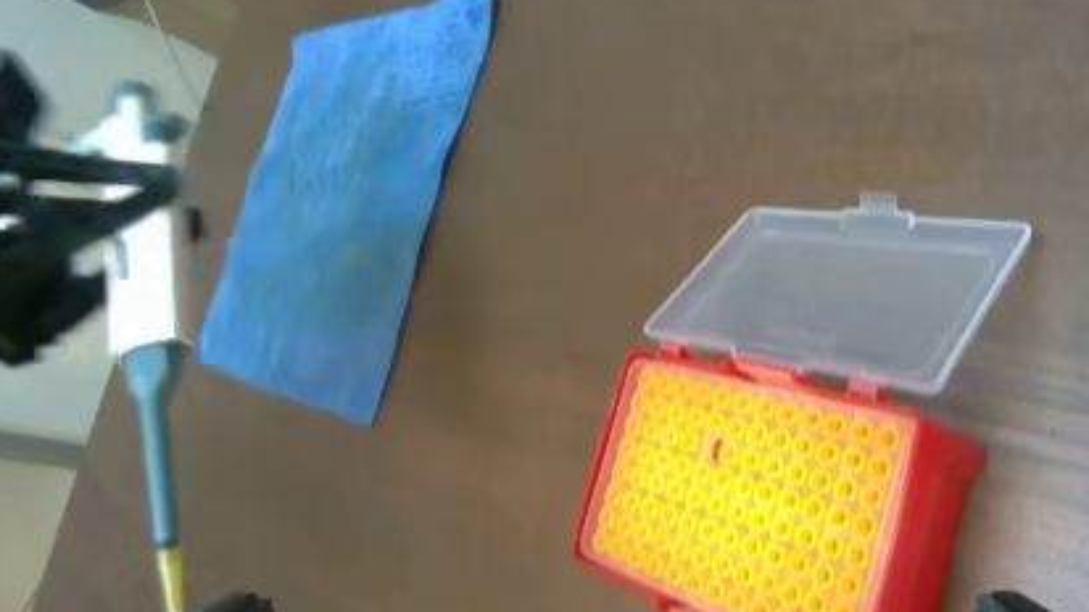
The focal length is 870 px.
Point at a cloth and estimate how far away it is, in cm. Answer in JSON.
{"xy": [299, 336], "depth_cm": 63.5}
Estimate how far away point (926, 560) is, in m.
0.27
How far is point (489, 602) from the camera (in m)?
0.44
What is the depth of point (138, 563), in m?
0.73
